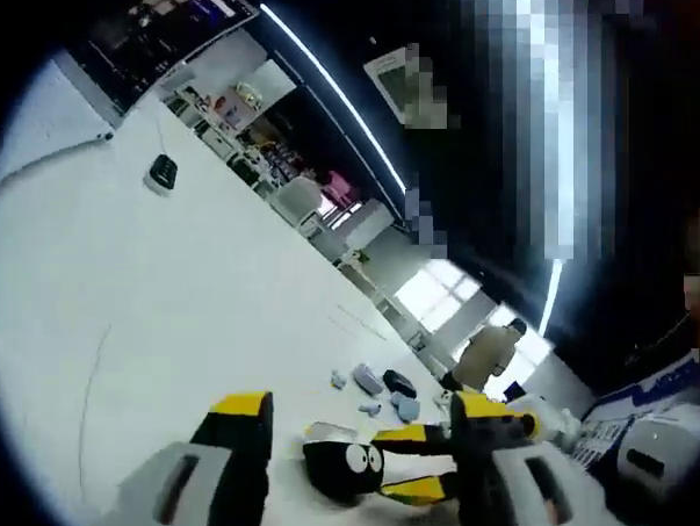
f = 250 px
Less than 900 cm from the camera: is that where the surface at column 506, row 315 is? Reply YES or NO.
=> YES
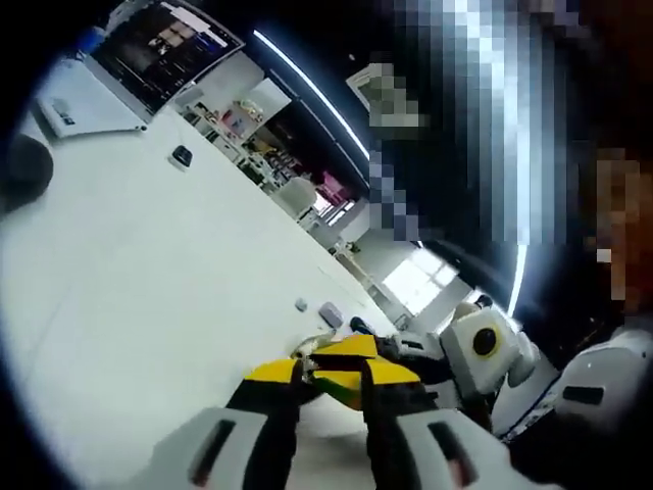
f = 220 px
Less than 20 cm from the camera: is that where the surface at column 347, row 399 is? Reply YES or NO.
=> YES
